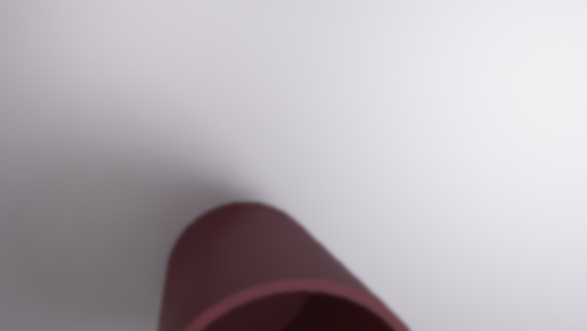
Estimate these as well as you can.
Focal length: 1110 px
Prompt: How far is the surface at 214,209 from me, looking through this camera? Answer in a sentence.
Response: I'd estimate 358 mm.

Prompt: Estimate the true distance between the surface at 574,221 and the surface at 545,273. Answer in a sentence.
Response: I'd say 21 mm.

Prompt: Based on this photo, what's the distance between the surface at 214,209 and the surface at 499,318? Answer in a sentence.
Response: I'd say 110 mm.

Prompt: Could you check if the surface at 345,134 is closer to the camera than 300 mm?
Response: No

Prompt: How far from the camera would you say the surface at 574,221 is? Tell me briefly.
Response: Close to 384 mm.

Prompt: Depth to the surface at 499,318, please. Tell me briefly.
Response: About 389 mm.

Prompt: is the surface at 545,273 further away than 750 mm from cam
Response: No

